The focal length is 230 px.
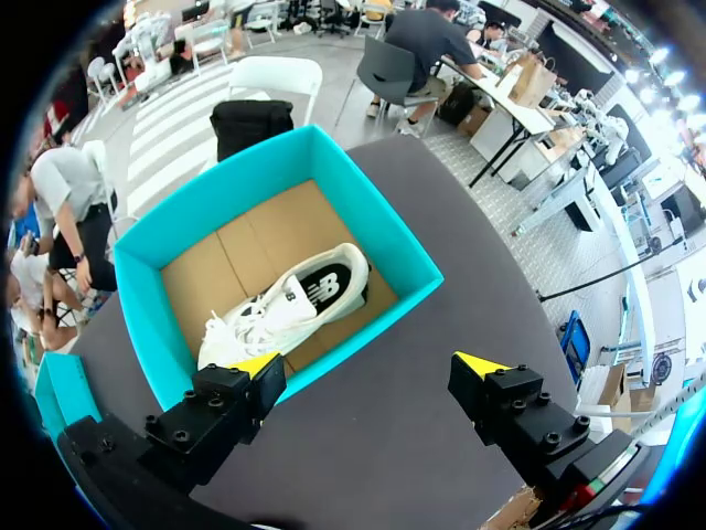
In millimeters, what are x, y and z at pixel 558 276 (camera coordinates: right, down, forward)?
(1731, 45, 1591)

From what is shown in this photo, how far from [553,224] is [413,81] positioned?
193.1 cm

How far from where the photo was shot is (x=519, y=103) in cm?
95.3

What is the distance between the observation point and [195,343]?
0.291 m

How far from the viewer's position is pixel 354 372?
1.128ft

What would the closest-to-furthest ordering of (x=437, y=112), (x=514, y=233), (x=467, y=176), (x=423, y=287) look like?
(x=423, y=287)
(x=514, y=233)
(x=467, y=176)
(x=437, y=112)

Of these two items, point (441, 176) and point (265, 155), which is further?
point (441, 176)

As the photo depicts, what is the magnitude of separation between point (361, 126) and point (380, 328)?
1807mm

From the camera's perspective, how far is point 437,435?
333 mm

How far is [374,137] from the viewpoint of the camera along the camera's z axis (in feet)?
5.147

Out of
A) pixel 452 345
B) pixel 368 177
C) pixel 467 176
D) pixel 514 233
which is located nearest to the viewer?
pixel 452 345

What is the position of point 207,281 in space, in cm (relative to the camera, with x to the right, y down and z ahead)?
(-27.1, 1.6, 32.5)

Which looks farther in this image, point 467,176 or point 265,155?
point 467,176

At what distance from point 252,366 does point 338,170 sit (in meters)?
0.302

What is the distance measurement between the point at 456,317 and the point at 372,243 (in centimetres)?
20.9

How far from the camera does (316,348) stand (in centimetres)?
34.0

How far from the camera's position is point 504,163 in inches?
63.44

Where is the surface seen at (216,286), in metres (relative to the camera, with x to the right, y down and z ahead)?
(-0.252, 0.025, 0.327)

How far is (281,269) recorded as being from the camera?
1.187 ft

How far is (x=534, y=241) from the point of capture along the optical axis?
1.618m

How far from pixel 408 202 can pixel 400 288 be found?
201 millimetres

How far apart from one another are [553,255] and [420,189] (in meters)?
1.967
